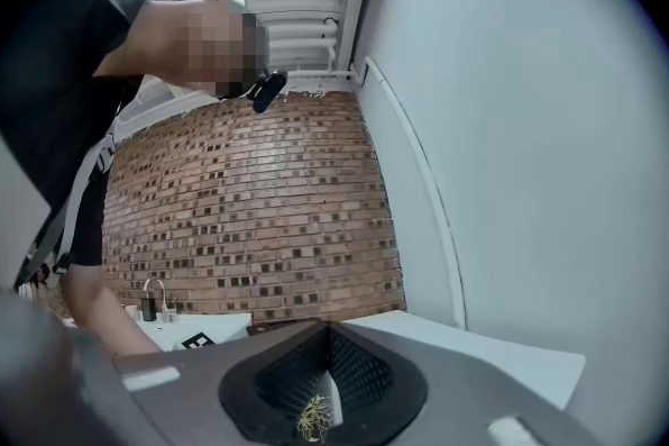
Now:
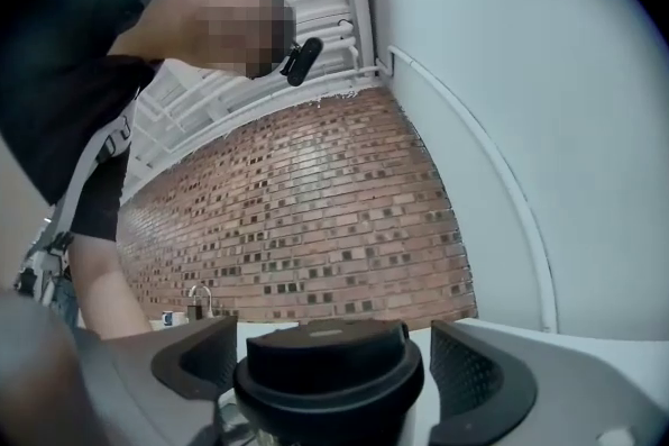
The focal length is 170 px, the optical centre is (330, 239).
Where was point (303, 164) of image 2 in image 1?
[261, 160]
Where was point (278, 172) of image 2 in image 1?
[236, 164]
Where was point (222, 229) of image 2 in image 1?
[174, 219]
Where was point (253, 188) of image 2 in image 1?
[208, 177]
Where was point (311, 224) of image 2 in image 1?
[265, 221]
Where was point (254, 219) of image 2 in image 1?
[207, 211]
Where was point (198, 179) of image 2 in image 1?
[150, 159]
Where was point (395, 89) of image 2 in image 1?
[362, 98]
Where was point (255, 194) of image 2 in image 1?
[210, 185]
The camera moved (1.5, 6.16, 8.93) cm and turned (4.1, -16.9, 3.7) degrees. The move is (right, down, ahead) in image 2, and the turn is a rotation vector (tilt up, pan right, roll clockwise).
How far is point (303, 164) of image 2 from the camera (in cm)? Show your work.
Match in image 1: (261, 160)
Lens distortion: too large to triangulate
Estimated depth ≈ 99.3 cm
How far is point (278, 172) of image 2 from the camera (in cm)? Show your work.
Match in image 1: (236, 164)
Lens distortion: too large to triangulate
Estimated depth ≈ 101.7 cm
